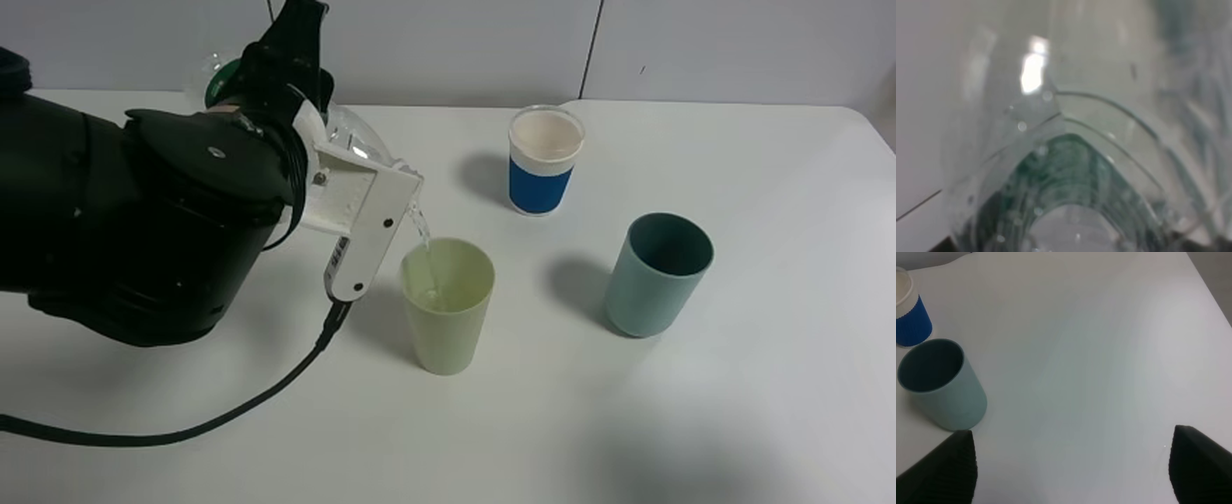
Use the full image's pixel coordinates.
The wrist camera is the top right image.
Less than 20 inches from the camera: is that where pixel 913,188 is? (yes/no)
yes
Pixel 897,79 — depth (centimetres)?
about 36.9 centimetres
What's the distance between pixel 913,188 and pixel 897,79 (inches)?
about 5.1 inches
